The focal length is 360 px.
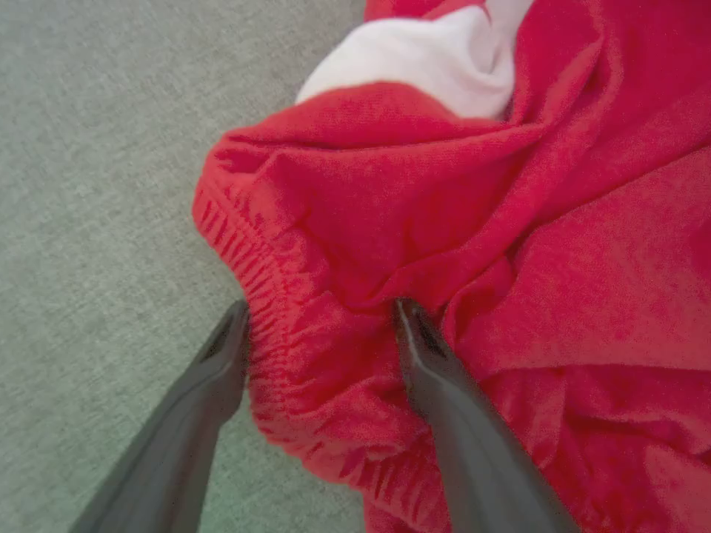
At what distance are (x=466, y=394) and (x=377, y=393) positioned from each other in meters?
0.032

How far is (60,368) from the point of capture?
0.310 feet

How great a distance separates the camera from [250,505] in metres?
0.095

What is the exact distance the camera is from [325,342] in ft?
0.308

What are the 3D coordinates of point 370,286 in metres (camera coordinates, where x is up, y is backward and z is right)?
(-0.006, -0.105, 0.004)

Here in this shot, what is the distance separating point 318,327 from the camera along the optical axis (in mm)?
93

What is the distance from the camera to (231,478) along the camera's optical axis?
96 mm

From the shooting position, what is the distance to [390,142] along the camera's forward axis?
0.098 m

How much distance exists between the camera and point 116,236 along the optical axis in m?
0.104

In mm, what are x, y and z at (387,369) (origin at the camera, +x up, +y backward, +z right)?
(-28, -100, 8)

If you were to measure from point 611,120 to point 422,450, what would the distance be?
11.3 centimetres

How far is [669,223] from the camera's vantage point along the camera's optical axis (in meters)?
0.107

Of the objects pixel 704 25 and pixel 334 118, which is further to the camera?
pixel 704 25

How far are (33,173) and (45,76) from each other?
0.038 metres

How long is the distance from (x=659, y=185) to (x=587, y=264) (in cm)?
3.5

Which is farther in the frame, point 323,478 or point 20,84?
point 20,84

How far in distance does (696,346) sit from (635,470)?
0.038 m

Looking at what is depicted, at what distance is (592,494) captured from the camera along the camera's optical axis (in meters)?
0.102

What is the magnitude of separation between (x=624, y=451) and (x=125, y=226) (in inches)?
6.22

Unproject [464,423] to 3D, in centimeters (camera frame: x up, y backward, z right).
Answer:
(-2.8, -6.6, 1.9)
